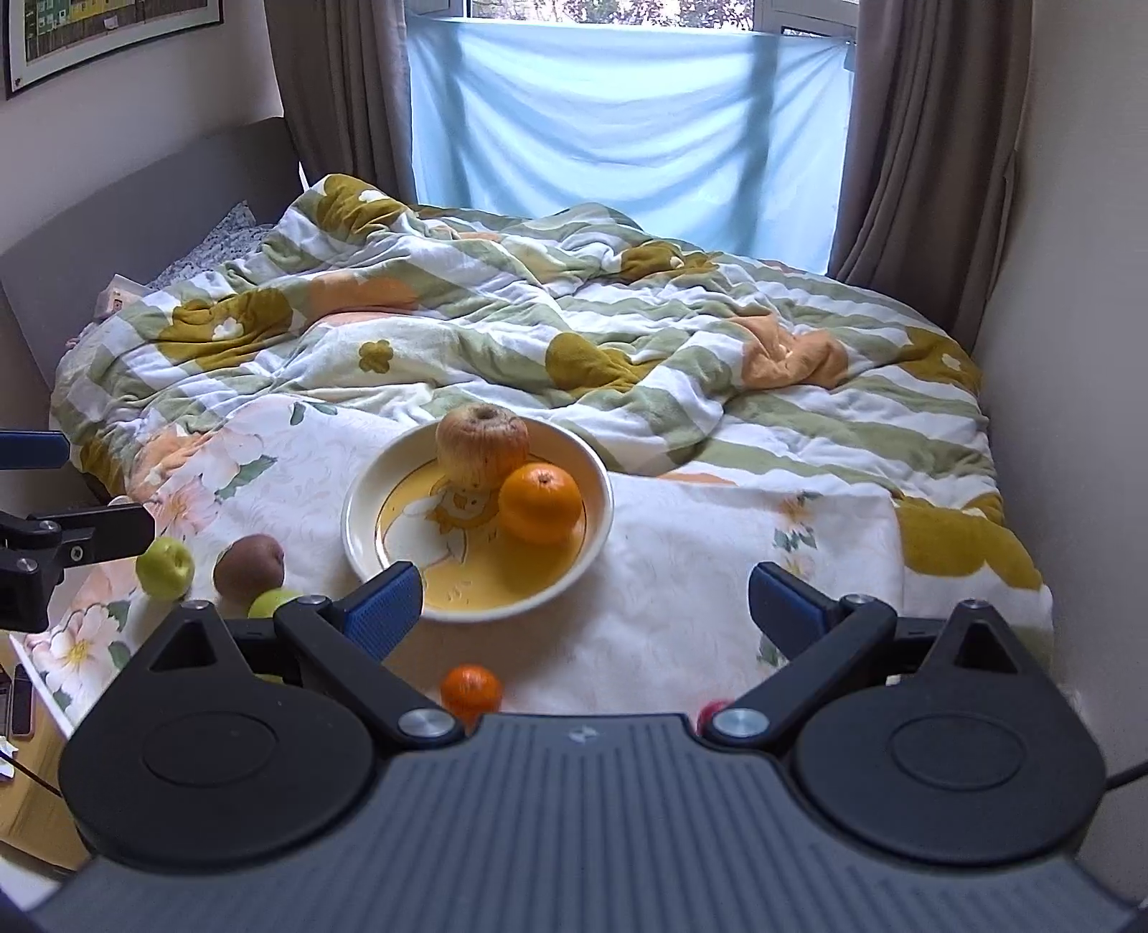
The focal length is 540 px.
Of the green apple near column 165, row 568 or the orange near column 539, row 500, which would a left-moving sweep hit last?
Answer:
the green apple
If someone blew on the plate near column 400, row 509 from the side facing away from the middle of the photo, which way would it drift in the image, left or right?
Answer:
right
Is the pixel column number of the green apple lower than that of the image's centre column?
Answer:
yes
Where should a robot be, left or right of the plate near column 400, row 509, to pull it away from the side edge of the picture it's nearest?
Answer:
right
